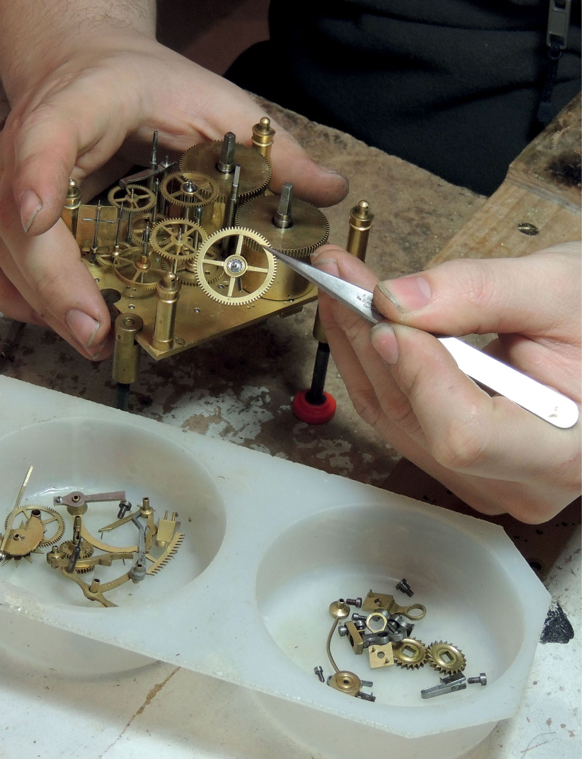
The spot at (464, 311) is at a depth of 0.413 metres.
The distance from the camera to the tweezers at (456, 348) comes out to 0.405 metres.
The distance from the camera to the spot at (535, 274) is 0.426 metres.
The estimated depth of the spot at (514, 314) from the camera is 0.425 metres.
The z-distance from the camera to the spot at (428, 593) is 0.443 metres.
